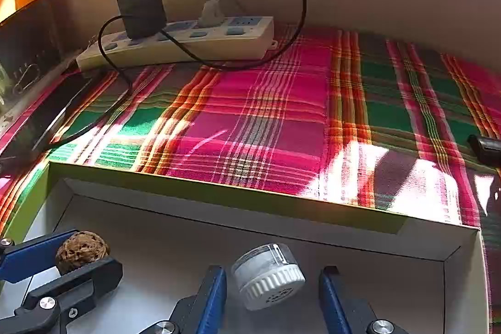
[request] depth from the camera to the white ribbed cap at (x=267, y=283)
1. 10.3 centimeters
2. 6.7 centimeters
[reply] 1
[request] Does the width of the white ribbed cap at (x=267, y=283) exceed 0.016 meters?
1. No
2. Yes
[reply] 2
